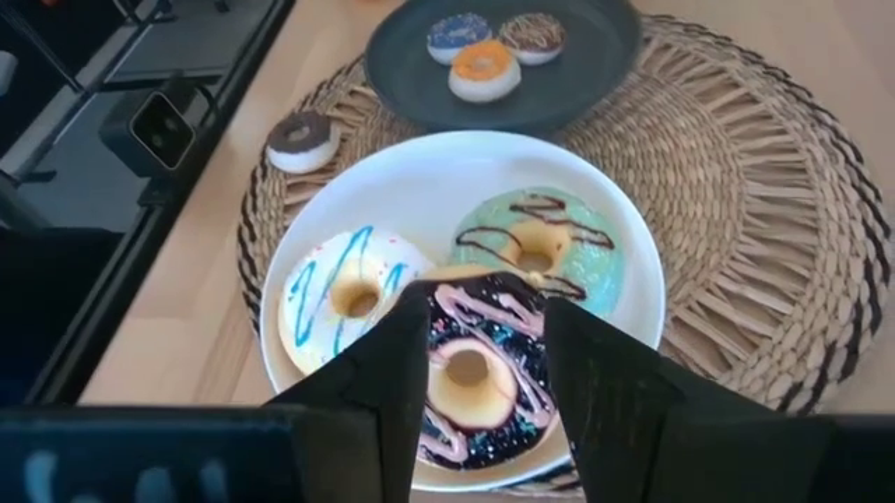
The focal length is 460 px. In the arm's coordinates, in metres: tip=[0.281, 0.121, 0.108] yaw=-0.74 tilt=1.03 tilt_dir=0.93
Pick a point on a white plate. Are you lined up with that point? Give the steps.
White plate: pixel (411, 189)
Going straight down, the gripper lands at: (505, 419)
Error right in the picture ≈ -0.046 m
Error up in the picture ≈ 0.146 m
Picture right, in the arm's axes = (cos(yaw), sin(yaw)) = (cos(-0.74), sin(-0.74)) = (0.738, -0.674)
Picture up, in the arm's axes = (-sin(yaw), cos(yaw)) = (0.674, 0.738)
Move = error right × picture right + error up × picture up = -0.046 × (0.738, -0.674) + 0.146 × (0.674, 0.738) = (0.064, 0.139) m
Target = tip + move = (0.281, 0.121) + (0.064, 0.139) = (0.345, 0.260) m
Distance to move = √(0.064² + 0.139²) = 0.153 m
Lined up (within 0.02 m)? 0.153 ≥ 0.02, so no
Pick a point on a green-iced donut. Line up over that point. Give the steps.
Green-iced donut: pixel (533, 221)
Going straight down, the gripper lands at: (505, 419)
Error right in the picture ≈ 0.021 m
Error up in the picture ≈ 0.095 m
Picture right, in the arm's axes = (cos(yaw), sin(yaw)) = (cos(-0.74), sin(-0.74)) = (0.738, -0.674)
Picture up, in the arm's axes = (-sin(yaw), cos(yaw)) = (0.674, 0.738)
Move = error right × picture right + error up × picture up = 0.021 × (0.738, -0.674) + 0.095 × (0.674, 0.738) = (0.080, 0.056) m
Target = tip + move = (0.281, 0.121) + (0.080, 0.056) = (0.361, 0.177) m
Distance to move = √(0.080² + 0.056²) = 0.098 m
Lined up before the move (within 0.02 m)? 0.098 ≥ 0.02, so no
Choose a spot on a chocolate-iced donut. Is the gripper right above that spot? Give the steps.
Chocolate-iced donut: pixel (302, 139)
Going straight down, the gripper lands at: (505, 419)
Error right in the picture ≈ -0.119 m
Error up in the picture ≈ 0.194 m
Picture right, in the arm's axes = (cos(yaw), sin(yaw)) = (cos(-0.74), sin(-0.74)) = (0.738, -0.674)
Picture up, in the arm's axes = (-sin(yaw), cos(yaw)) = (0.674, 0.738)
Move = error right × picture right + error up × picture up = -0.119 × (0.738, -0.674) + 0.194 × (0.674, 0.738) = (0.043, 0.223) m
Target = tip + move = (0.281, 0.121) + (0.043, 0.223) = (0.324, 0.344) m
Distance to move = √(0.043² + 0.223²) = 0.227 m
Lined up (within 0.02 m)? 0.227 ≥ 0.02, so no
